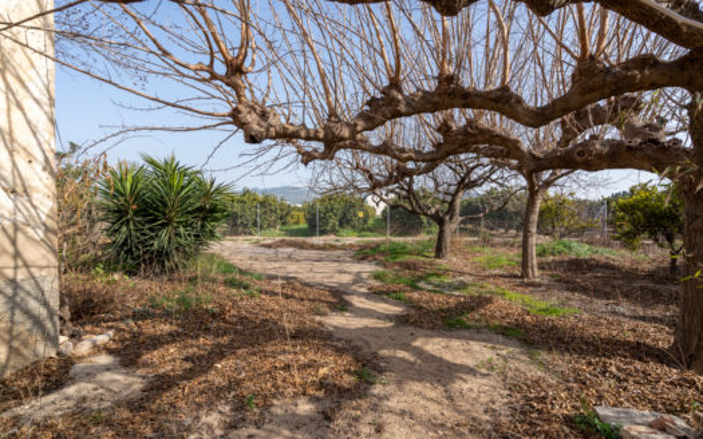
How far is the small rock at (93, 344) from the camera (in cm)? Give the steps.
Endpoints: (72, 353), (113, 330)
Real size ≈ 45.4 cm
Size in the image = √((113 - 72)² + (353 - 330)²) = 47 px
Focal length ≈ 340 px
Depth = focal length × real size / size in the image = 340 × 45.4 / 47 = 328.4 cm
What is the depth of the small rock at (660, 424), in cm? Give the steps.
Endpoints: (652, 420), (672, 427)
Real size ≈ 12.6 cm
Size in the image = √((672 - 652)² + (427 - 420)²) = 21 px
Depth = focal length × real size / size in the image = 340 × 12.6 / 21 = 204.0 cm
